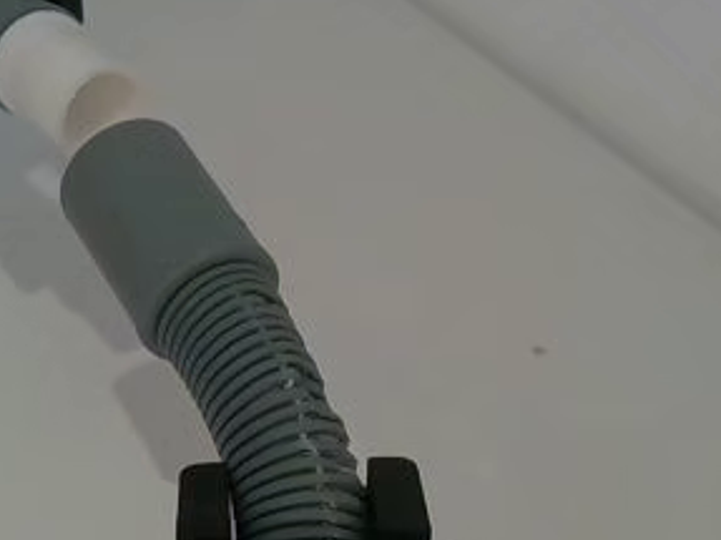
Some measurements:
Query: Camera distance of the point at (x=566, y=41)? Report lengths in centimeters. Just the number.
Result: 47.2
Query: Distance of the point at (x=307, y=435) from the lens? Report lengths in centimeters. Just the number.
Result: 16.7
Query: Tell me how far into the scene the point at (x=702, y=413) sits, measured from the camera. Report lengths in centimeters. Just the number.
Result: 37.3
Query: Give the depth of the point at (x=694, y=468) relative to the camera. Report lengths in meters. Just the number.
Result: 0.356
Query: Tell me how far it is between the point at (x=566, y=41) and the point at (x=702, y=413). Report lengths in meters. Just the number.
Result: 0.186
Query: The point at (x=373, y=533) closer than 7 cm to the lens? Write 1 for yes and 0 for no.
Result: 0
